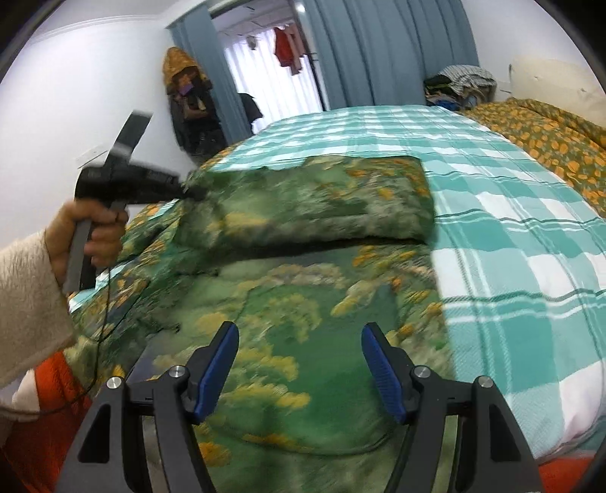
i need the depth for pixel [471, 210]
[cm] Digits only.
26.9
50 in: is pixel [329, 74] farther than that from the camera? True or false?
true
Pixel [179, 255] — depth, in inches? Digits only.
13.1
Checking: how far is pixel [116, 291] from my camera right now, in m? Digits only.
0.311
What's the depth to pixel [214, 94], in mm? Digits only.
1785
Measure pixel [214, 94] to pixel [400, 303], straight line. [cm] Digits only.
252.3
